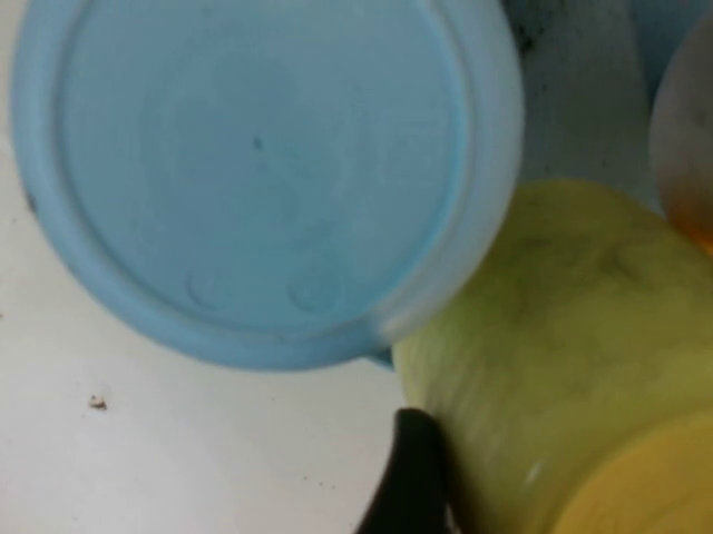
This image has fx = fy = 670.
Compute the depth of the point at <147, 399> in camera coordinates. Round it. Around 26 cm
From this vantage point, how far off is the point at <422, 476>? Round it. Around 9 cm
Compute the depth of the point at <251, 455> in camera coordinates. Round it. Around 27 cm
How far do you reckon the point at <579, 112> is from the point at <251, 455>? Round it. Around 18 cm
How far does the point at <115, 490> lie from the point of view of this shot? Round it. Around 27 cm
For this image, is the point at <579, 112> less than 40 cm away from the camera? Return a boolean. True
